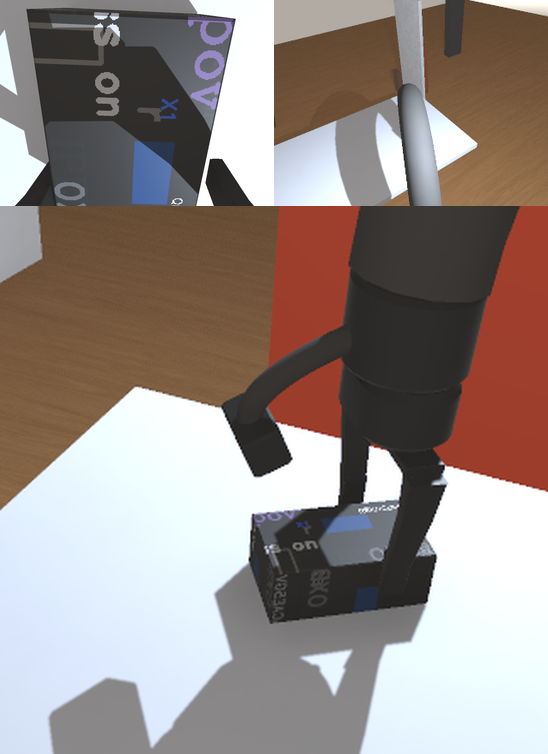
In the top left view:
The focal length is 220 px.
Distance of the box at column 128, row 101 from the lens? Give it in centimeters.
~6.7 centimeters
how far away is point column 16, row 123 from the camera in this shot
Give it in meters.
~0.113 meters
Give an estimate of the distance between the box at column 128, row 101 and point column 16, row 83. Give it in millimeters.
~67 millimeters
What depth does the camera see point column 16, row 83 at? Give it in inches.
~4.1 inches
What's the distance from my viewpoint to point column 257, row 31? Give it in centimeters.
~9.6 centimeters
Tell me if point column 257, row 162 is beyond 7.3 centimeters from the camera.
Yes
